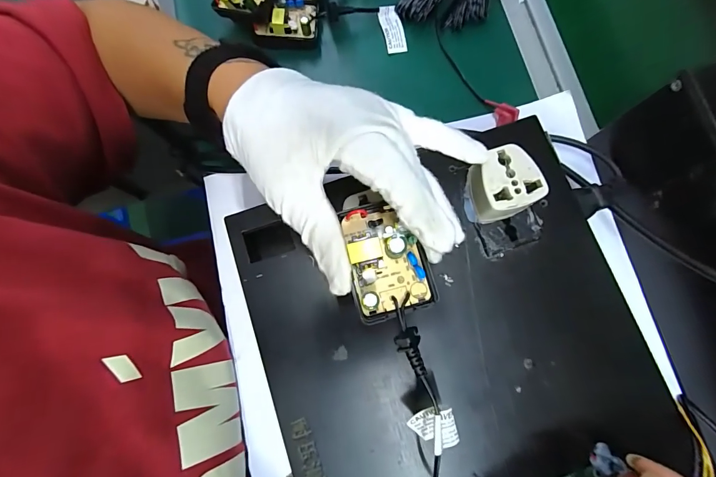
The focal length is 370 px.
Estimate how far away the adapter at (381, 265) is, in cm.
18.3
